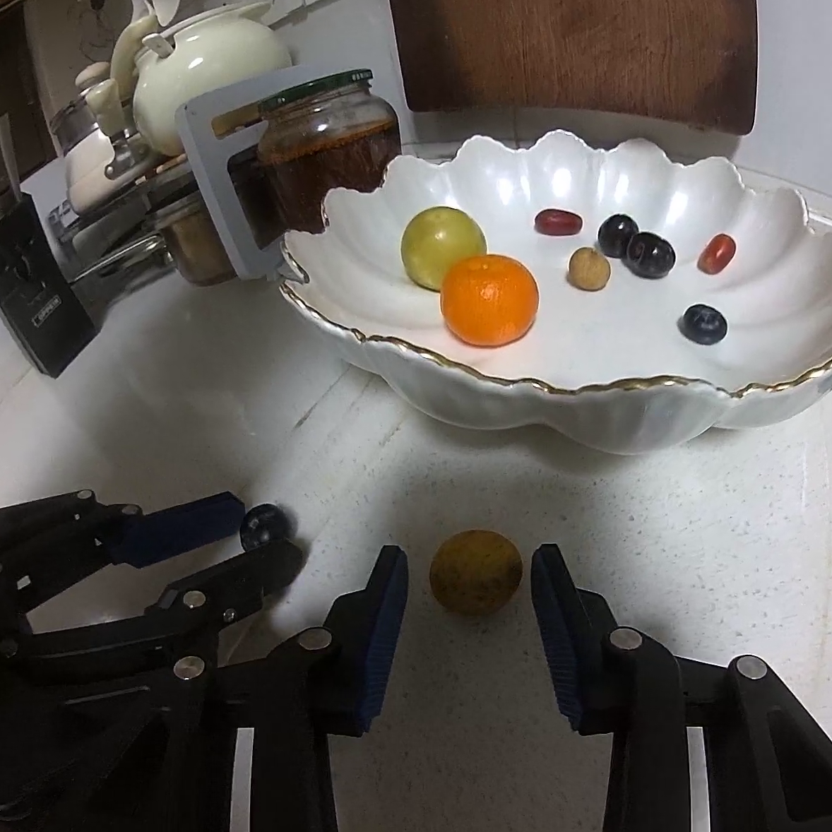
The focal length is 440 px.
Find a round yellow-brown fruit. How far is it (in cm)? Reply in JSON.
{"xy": [475, 573], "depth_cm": 11.8}
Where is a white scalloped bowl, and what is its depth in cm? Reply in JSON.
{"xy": [604, 419], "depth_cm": 10.4}
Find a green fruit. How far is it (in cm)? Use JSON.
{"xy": [443, 245], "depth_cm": 21.3}
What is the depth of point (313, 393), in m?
0.211
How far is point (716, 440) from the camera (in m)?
0.158
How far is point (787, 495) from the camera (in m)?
0.136
